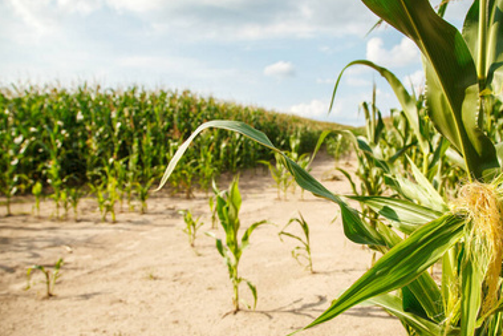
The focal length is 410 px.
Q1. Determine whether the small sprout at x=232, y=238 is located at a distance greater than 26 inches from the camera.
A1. Yes.

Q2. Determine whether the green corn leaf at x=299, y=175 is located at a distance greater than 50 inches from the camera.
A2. No.

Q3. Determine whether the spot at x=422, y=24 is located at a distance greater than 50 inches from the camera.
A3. No.

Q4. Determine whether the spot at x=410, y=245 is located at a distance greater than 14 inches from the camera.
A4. Yes.

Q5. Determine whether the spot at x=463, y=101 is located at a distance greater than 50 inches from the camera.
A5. No.

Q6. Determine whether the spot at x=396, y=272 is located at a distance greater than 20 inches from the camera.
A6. Yes.

